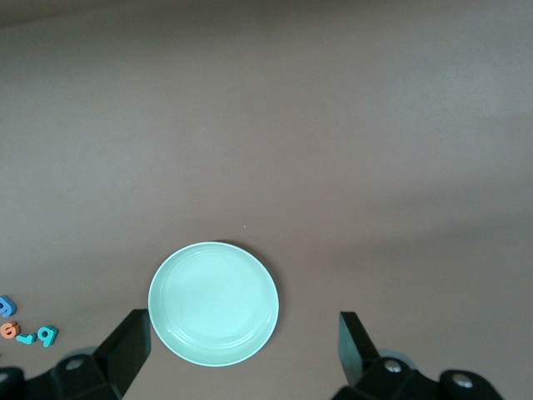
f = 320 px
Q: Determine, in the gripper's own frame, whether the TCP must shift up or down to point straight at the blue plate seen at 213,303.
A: down
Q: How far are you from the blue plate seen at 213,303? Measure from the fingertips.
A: 36.9 centimeters
